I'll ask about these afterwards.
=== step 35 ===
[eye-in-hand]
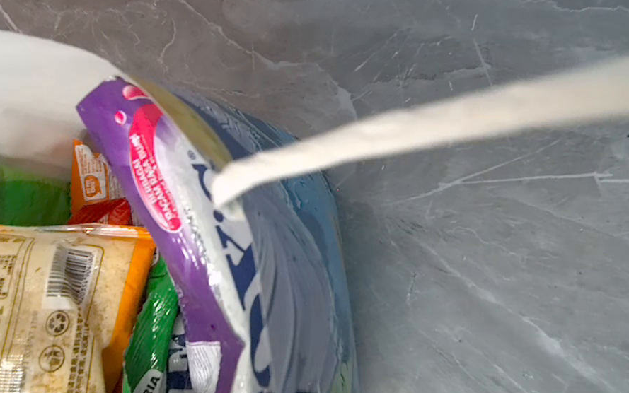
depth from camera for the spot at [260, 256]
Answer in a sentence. The spot at [260, 256] sits 12.1 centimetres from the camera.
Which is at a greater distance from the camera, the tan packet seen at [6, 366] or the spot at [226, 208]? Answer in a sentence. Checking the tan packet seen at [6, 366] against the spot at [226, 208], the farther from the camera turns out to be the tan packet seen at [6, 366].
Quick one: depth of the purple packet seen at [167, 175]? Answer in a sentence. The depth of the purple packet seen at [167, 175] is 11.8 centimetres.
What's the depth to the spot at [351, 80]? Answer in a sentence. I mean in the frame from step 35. The distance from the camera to the spot at [351, 80] comes out to 35.9 centimetres.
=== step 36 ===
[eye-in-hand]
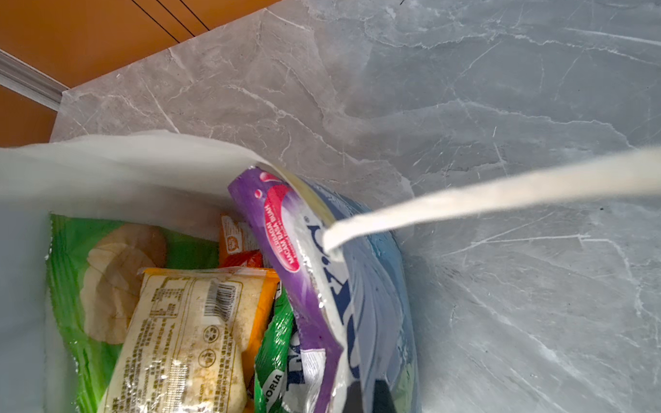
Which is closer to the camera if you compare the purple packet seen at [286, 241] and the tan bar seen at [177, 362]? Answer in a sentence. Comparing the purple packet seen at [286, 241] and the tan bar seen at [177, 362], the smaller distance from the camera belongs to the purple packet.
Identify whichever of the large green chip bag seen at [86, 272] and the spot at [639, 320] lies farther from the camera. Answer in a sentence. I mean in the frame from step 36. From the camera's viewpoint, the farther of the large green chip bag seen at [86, 272] and the spot at [639, 320] is the spot at [639, 320].
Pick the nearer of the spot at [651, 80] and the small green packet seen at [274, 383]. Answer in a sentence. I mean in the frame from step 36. Between the spot at [651, 80] and the small green packet seen at [274, 383], the one closer to the camera is the small green packet seen at [274, 383].
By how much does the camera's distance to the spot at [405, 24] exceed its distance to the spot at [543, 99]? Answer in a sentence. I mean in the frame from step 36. Measured from the camera, the spot at [405, 24] sits behind the spot at [543, 99] by 10.6 centimetres.
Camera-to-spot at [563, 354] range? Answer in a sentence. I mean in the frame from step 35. Relative to the camera, the spot at [563, 354] sits at a depth of 29.3 centimetres.
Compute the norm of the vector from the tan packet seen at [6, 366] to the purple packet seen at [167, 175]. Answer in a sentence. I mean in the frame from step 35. The tan packet seen at [6, 366] and the purple packet seen at [167, 175] sit about 10.1 centimetres from each other.
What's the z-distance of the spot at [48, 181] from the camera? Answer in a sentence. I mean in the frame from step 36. The spot at [48, 181] is at a depth of 19.2 centimetres.
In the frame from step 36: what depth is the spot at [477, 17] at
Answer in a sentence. From the lens, the spot at [477, 17] is about 37.1 centimetres away.
